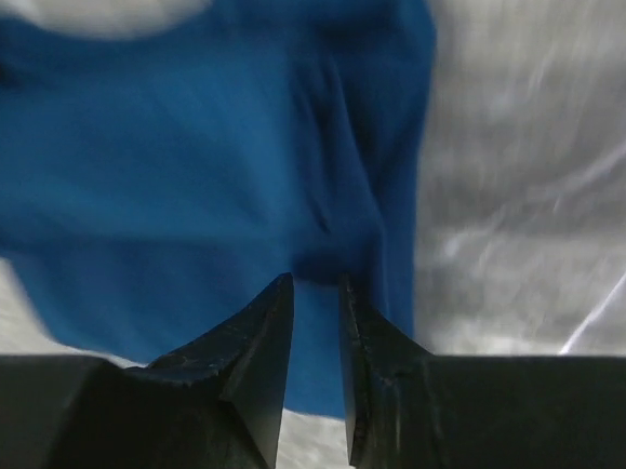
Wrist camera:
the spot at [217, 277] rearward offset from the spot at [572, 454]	16.2 centimeters
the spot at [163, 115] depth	15.9 centimeters
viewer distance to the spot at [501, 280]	16.5 centimeters
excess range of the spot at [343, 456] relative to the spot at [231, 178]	11.3 centimeters
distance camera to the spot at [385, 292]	16.6 centimeters
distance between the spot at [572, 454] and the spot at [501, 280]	14.8 centimeters
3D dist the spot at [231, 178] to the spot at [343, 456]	20.6 centimeters
